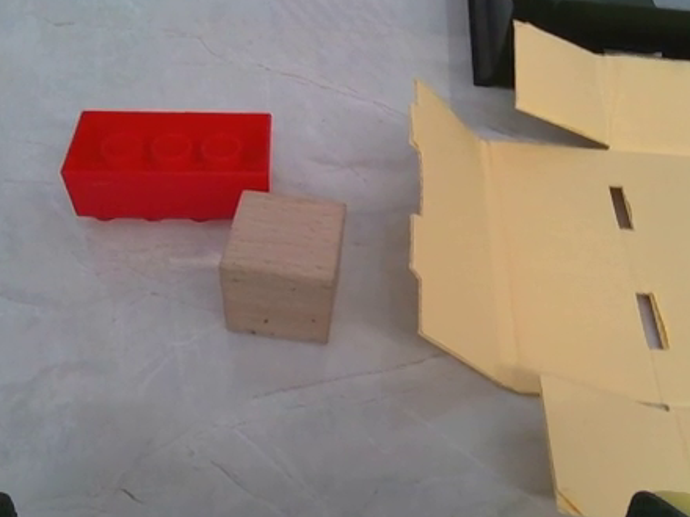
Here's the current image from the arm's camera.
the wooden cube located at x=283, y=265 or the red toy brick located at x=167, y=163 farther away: the red toy brick
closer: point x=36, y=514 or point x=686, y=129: point x=36, y=514
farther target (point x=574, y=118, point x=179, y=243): point x=574, y=118
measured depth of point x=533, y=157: 9.5 inches
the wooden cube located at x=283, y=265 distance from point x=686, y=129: 7.1 inches
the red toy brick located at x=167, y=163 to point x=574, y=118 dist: 5.7 inches
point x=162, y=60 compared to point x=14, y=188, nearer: point x=14, y=188
